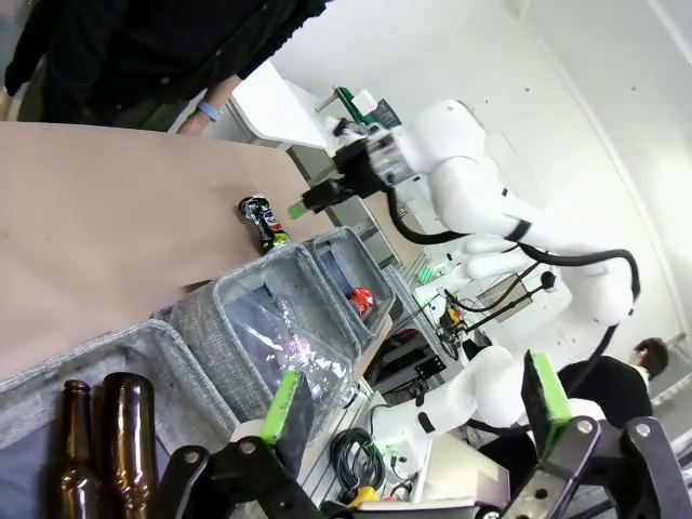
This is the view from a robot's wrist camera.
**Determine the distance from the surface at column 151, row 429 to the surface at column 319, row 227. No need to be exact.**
763 mm.

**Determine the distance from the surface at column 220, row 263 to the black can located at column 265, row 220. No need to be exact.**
153 mm.

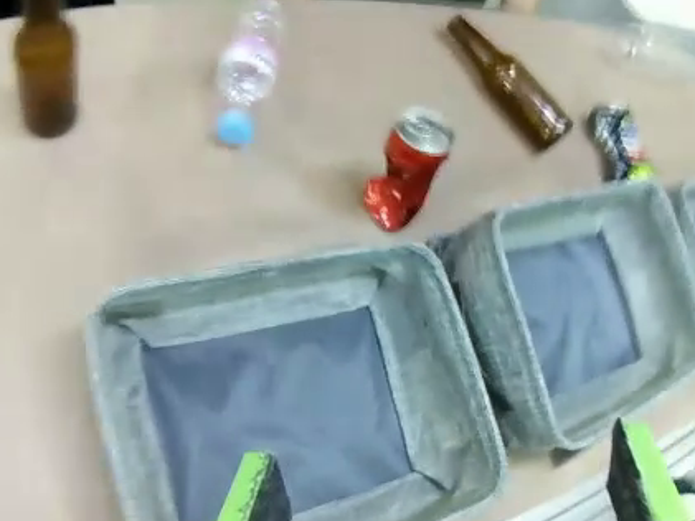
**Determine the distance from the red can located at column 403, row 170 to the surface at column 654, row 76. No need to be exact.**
640 mm.

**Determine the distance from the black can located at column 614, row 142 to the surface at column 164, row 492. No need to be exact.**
663 mm.

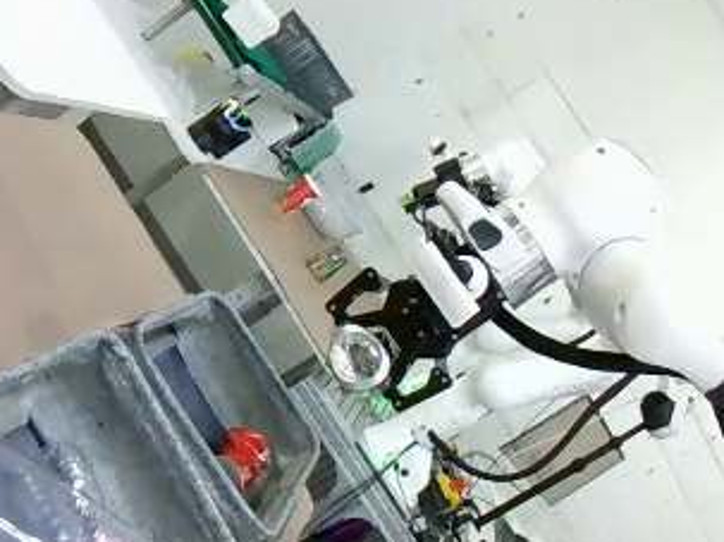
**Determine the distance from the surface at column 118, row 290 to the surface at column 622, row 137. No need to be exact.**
2705 mm.

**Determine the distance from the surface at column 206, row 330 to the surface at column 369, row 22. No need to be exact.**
2647 mm.

